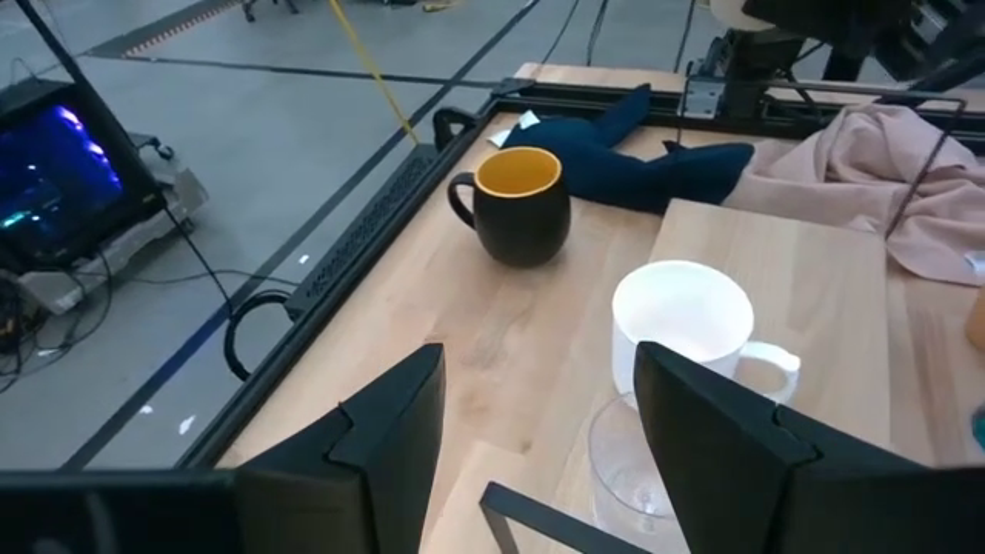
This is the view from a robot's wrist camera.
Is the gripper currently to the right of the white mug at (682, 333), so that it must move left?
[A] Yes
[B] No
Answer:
[B] No
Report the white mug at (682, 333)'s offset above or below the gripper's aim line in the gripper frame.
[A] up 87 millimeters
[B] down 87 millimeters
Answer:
[B] down 87 millimeters
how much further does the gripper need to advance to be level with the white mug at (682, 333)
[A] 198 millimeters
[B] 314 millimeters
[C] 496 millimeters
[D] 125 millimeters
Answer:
[A] 198 millimeters
